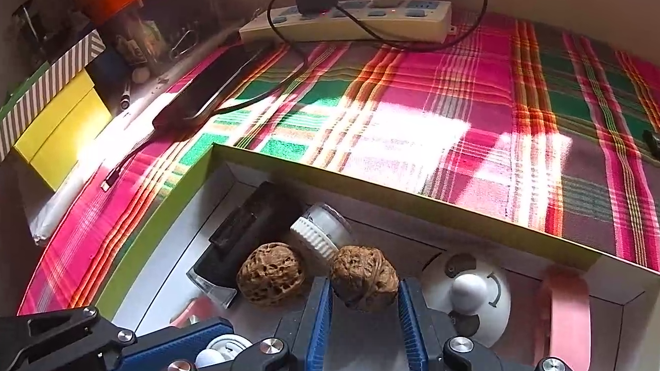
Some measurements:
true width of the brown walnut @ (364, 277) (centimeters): 2.6
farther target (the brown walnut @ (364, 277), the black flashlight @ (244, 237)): black flashlight
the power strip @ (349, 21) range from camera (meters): 0.280
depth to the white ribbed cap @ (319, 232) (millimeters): 128
